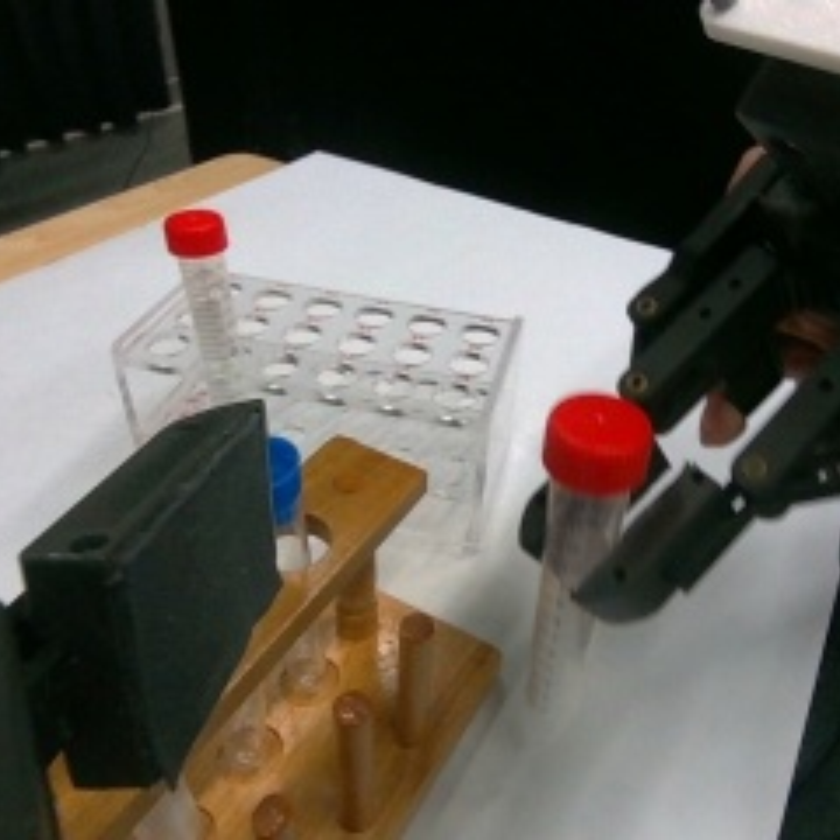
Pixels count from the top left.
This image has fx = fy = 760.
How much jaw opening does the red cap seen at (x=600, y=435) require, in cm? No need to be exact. Approximately 2 centimeters
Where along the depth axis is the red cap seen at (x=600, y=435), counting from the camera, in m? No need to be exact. Approximately 0.15 meters
